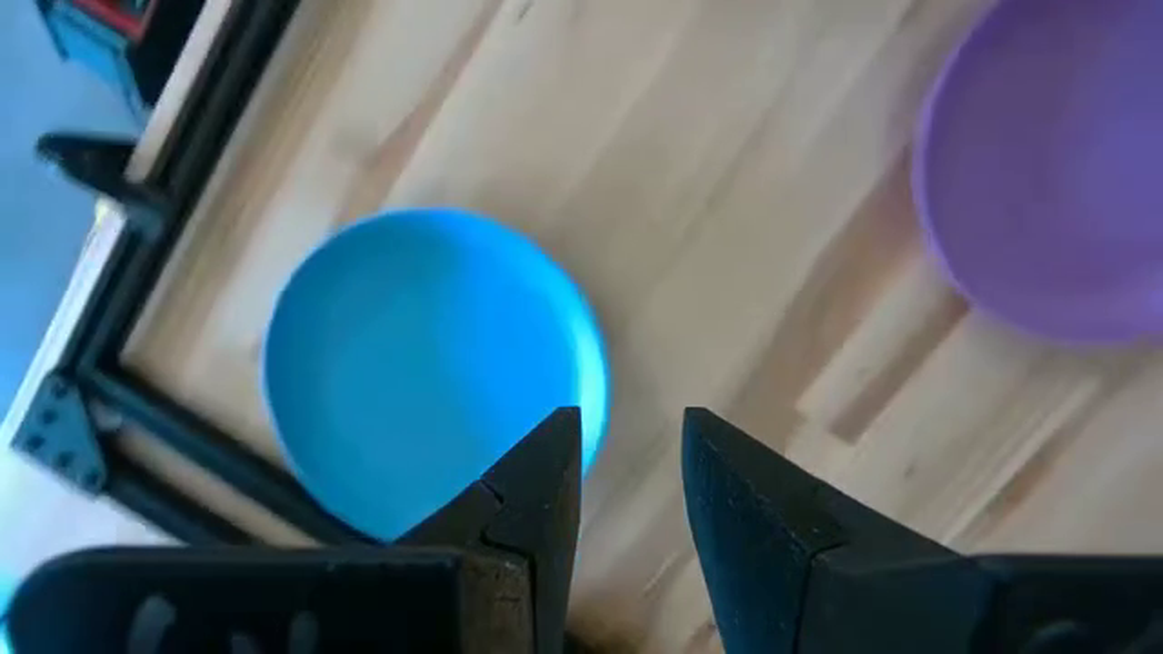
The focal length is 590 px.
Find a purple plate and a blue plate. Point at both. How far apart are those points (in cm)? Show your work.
Purple plate: pixel (1040, 138), depth ≈ 30.9 cm
Blue plate: pixel (433, 338), depth ≈ 35.0 cm
Difference across the image ≈ 34.8 cm
Depth difference = 35.0 - 30.9 = 4.1 cm
Total distance = √(difference across the image² + depth difference²) = √(34.8² + 4.1²) = 35.0 cm
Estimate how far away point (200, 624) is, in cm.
3.6
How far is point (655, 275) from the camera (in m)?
0.339
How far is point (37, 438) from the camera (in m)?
0.361
